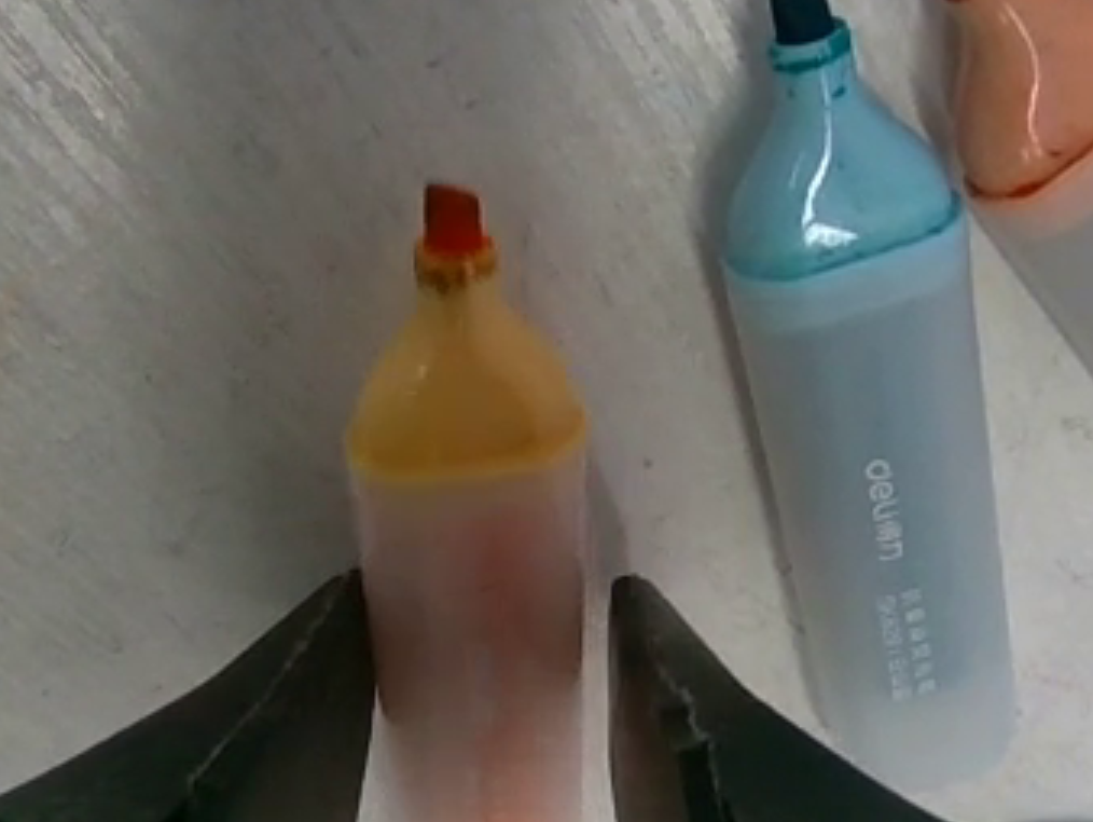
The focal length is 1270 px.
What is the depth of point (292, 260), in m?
0.125
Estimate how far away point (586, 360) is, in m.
0.136
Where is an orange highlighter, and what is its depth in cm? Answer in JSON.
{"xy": [464, 441], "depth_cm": 12.0}
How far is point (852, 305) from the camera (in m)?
0.120
